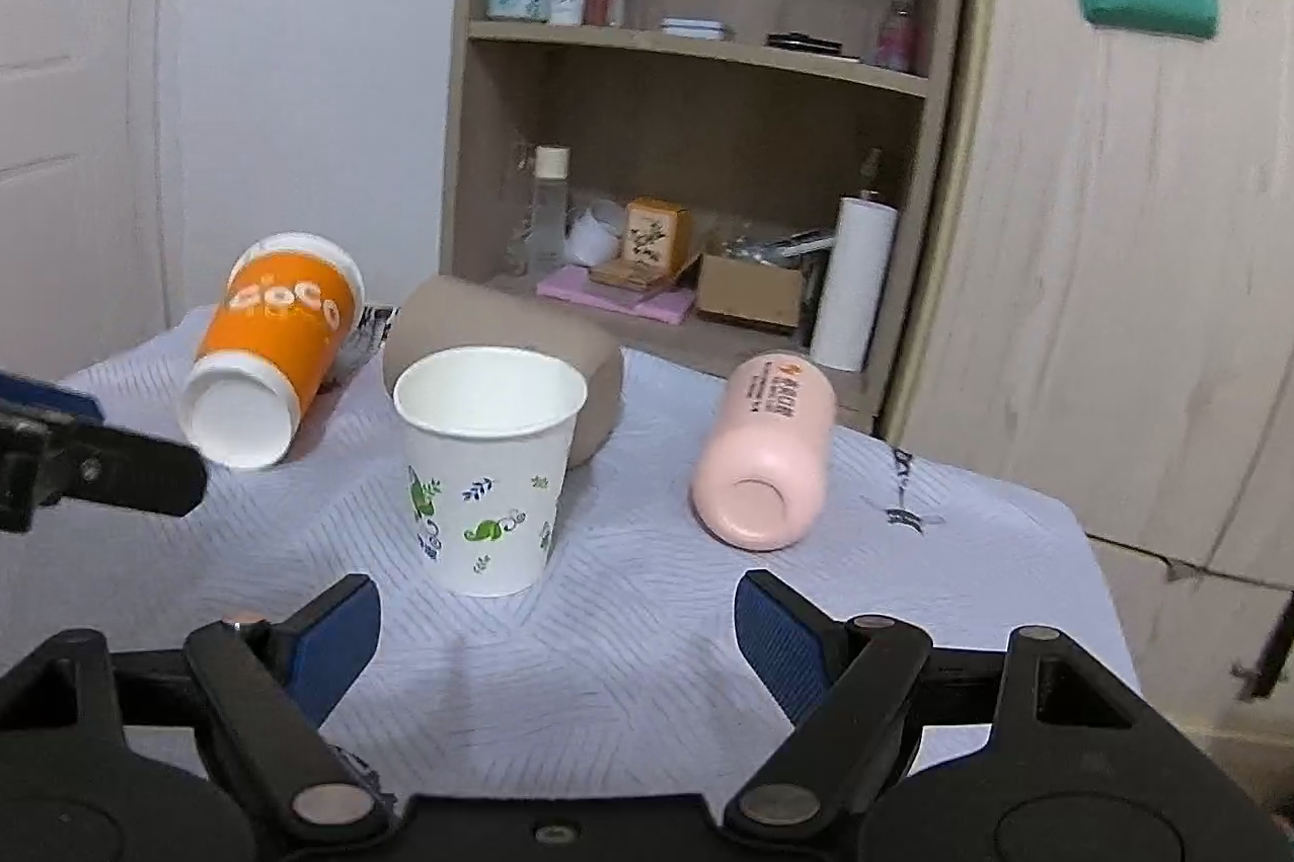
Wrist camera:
Determine the physical width of the pink bottle at (763, 467).
A: 0.054 meters
B: 0.086 meters
C: 0.033 meters
-> A
Out of the orange paper cup at (296, 294) and the pink bottle at (763, 467), which one is the farther away?
A: the pink bottle
B: the orange paper cup
-> B
How far from the pink bottle at (763, 467) is the orange paper cup at (296, 294)?
A: 0.034 meters
B: 0.128 meters
C: 0.251 meters
D: 0.066 meters
-> C
